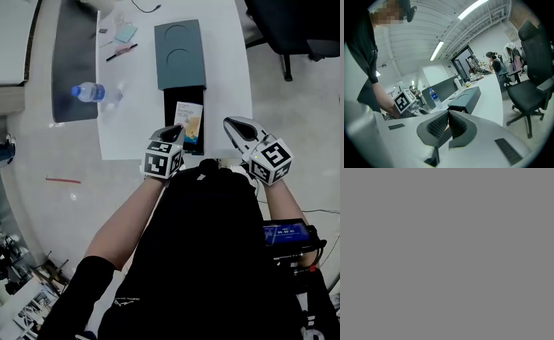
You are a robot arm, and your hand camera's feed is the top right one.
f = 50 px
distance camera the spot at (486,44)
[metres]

2.006 metres, roughly.

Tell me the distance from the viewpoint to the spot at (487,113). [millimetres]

Maybe 174 millimetres.

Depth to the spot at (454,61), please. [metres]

3.834 metres, roughly.

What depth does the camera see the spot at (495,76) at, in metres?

The camera is 0.522 metres from the spot at (495,76).

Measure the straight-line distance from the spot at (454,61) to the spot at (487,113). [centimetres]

My estimate is 419.0 centimetres.

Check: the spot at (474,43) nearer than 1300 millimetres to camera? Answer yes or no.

no

